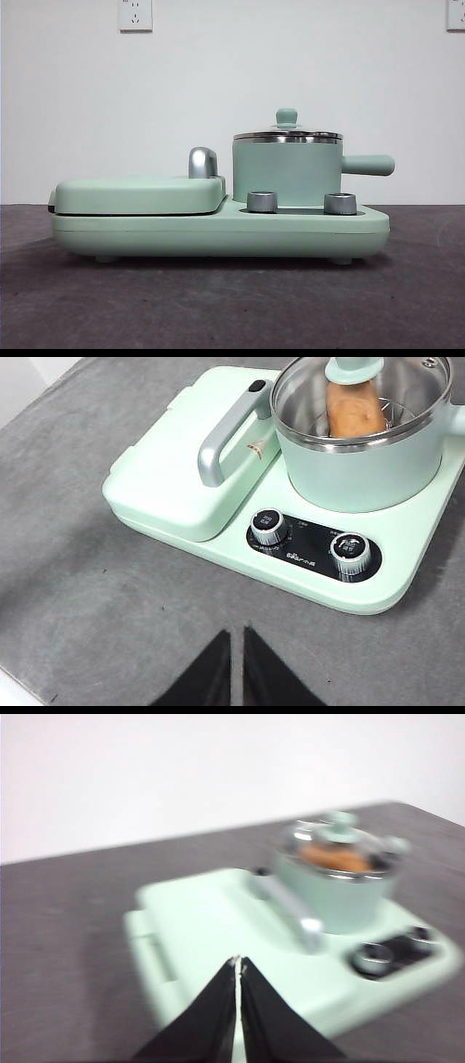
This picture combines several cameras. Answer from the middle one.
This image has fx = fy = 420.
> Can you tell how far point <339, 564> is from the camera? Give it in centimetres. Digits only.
36.4
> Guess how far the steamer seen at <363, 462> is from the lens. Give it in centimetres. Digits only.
35.5
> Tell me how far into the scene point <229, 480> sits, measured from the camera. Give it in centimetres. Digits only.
44.0
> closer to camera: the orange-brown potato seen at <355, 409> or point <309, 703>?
point <309, 703>
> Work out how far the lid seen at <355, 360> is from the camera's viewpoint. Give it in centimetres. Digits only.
35.1
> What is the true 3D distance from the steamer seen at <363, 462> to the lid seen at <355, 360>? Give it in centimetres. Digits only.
8.4
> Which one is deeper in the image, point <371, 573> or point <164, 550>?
point <164, 550>
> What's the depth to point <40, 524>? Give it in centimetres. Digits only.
63.1
